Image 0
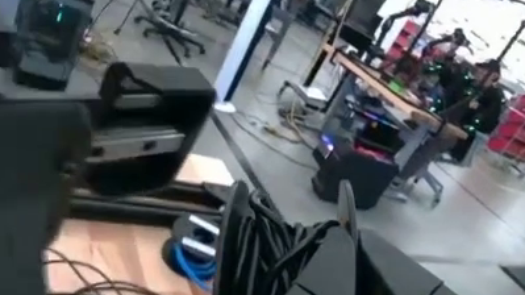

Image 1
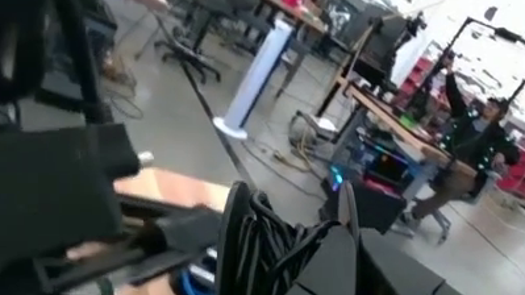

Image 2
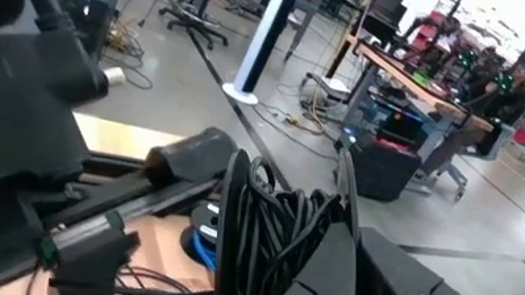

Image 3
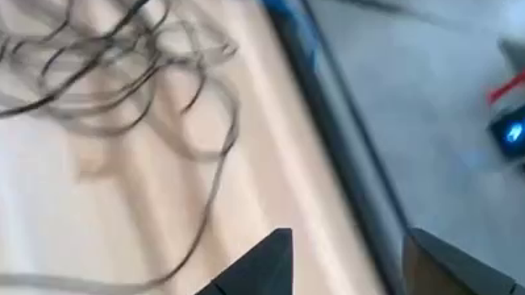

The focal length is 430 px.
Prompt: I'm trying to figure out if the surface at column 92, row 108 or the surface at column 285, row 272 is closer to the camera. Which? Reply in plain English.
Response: It's the surface at column 285, row 272.

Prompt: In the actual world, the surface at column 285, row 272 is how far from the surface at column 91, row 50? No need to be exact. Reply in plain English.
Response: Roughly 0.3m.

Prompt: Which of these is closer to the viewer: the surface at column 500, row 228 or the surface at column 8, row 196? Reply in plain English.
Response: Going with the surface at column 8, row 196.

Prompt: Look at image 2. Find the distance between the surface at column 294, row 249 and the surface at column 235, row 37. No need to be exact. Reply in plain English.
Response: 4.7m or so.

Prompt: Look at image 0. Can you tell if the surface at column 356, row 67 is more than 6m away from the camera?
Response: No

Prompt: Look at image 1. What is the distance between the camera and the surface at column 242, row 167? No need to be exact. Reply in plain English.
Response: Depth: 3.0m.

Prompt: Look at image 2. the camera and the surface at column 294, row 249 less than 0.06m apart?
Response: No

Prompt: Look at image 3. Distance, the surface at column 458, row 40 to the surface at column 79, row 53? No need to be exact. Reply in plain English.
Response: I'd say 3.0m.

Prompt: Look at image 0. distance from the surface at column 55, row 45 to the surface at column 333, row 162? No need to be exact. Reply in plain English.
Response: That's roughly 1.7m.

